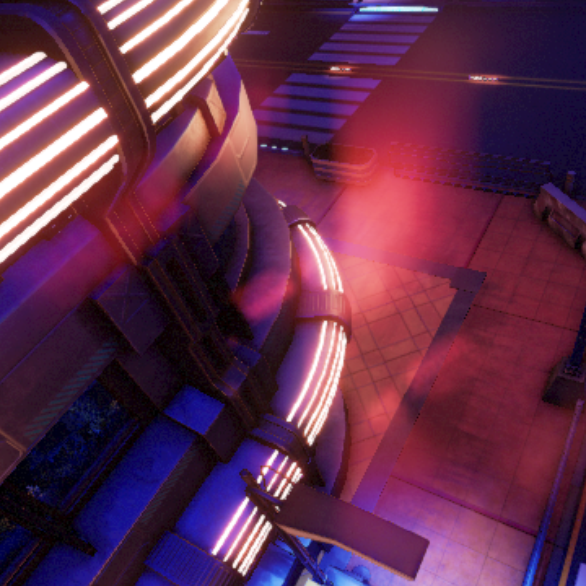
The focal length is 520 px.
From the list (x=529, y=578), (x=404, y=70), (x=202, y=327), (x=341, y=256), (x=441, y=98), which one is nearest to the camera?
(x=202, y=327)

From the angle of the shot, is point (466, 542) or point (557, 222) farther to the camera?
point (557, 222)

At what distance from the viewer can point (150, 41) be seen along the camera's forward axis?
134 inches

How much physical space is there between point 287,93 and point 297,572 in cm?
1994

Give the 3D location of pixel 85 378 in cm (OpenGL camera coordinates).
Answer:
(-170, -73, -448)

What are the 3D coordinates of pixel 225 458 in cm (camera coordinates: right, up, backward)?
(-78, -201, -625)

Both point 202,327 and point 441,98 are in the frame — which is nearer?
point 202,327

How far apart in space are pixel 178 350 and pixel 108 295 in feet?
4.34

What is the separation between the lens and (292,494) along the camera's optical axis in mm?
4611

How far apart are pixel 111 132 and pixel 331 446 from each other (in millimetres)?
8521

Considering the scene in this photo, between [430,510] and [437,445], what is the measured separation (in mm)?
1399

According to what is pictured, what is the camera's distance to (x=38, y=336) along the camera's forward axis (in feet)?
13.2

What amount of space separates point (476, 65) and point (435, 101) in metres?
3.05

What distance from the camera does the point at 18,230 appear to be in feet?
9.59

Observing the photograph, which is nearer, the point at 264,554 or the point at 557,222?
the point at 264,554

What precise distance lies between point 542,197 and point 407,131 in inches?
269

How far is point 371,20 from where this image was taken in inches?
1068

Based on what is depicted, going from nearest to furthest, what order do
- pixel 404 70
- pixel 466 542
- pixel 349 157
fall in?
pixel 466 542, pixel 349 157, pixel 404 70

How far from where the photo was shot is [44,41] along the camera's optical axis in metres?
2.92

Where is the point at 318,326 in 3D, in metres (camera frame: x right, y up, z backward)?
(0.40, -0.50, -7.48)

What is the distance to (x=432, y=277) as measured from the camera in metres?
13.9

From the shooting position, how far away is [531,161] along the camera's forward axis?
14.3 meters

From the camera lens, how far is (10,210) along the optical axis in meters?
2.82
